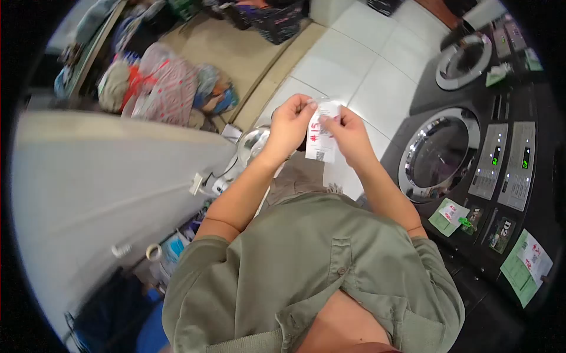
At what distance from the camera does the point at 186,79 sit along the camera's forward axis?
2.290ft

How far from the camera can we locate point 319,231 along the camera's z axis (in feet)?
0.761

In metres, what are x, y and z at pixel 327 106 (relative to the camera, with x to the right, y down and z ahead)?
(0.062, -0.126, 0.279)

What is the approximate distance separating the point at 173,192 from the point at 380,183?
0.922 metres

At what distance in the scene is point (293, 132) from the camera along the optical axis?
0.278 metres

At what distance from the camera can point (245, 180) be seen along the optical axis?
0.294 metres

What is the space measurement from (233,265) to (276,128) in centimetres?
20.5

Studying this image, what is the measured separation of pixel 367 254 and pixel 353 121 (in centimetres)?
20.0

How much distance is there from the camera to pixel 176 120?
30.15 inches

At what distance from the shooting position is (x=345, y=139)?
0.269m

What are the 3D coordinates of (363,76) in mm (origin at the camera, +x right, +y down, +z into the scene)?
(536, -778, 1089)

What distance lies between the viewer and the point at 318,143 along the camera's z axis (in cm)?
31.8

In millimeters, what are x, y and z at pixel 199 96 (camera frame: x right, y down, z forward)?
(-534, -506, 889)

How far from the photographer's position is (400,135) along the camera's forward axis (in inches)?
40.90

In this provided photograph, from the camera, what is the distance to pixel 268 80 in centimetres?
111.2
